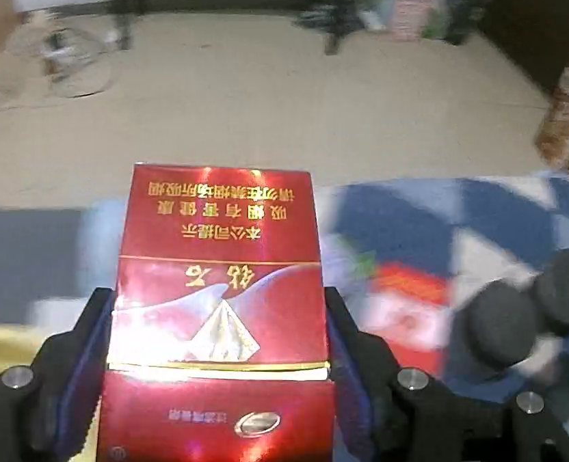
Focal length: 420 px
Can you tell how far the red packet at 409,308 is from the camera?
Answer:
28 centimetres.
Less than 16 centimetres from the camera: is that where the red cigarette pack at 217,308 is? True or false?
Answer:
True.
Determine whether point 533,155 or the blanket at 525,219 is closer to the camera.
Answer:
The blanket at 525,219.
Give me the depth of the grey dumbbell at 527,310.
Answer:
29 centimetres.
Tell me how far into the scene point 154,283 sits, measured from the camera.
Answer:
11 centimetres.
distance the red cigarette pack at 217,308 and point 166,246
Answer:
2 centimetres.
